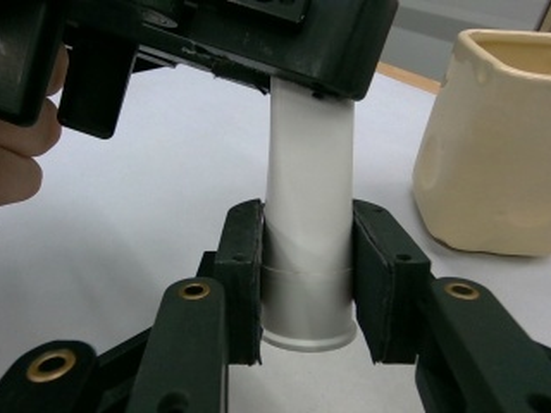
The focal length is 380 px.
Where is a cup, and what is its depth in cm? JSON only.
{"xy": [536, 136], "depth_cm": 16.9}
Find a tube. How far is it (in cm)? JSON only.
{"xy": [307, 214], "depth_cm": 7.6}
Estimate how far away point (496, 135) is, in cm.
17.3
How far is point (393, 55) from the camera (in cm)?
146.5
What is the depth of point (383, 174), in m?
0.292
